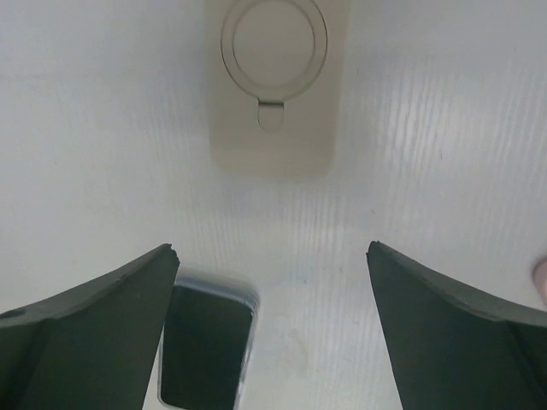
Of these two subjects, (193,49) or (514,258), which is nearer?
(193,49)

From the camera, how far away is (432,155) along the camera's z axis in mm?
196

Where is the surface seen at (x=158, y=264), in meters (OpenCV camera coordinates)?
(-0.044, 0.021, 0.126)

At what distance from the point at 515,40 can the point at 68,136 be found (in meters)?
0.269

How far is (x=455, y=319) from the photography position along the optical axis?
7.7 cm

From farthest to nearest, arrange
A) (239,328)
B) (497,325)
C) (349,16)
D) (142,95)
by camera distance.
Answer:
(239,328)
(142,95)
(349,16)
(497,325)

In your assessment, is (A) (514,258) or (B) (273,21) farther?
(A) (514,258)

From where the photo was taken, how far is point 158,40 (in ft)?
0.626

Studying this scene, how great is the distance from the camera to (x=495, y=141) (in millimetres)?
189

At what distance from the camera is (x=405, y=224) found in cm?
21.6

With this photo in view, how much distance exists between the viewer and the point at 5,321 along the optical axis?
6.5 centimetres

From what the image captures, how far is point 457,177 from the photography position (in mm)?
200

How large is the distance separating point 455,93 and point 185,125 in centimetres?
15.7

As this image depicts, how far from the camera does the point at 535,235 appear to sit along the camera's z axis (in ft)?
0.683

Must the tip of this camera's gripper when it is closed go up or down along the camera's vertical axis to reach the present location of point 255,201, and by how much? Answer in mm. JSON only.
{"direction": "up", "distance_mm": 23}

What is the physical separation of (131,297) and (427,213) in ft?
0.592

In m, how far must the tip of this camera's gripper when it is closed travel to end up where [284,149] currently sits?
0.077

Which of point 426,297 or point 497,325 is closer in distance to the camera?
point 497,325

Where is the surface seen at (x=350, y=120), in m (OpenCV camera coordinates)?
(0.045, -0.052, 0.195)

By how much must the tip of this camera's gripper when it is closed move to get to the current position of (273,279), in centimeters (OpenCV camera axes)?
(0.0, 3.5, 9.8)

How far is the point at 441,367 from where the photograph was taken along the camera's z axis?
84 millimetres

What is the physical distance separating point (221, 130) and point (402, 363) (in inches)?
6.17

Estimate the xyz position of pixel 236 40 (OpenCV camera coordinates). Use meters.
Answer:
(-0.021, -0.094, 0.184)

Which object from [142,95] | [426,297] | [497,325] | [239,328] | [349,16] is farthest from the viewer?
[239,328]

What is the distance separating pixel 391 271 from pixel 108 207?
20.4 cm

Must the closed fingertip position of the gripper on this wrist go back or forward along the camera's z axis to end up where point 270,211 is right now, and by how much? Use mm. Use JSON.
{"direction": "forward", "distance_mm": 76}

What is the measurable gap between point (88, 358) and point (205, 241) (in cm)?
16.3
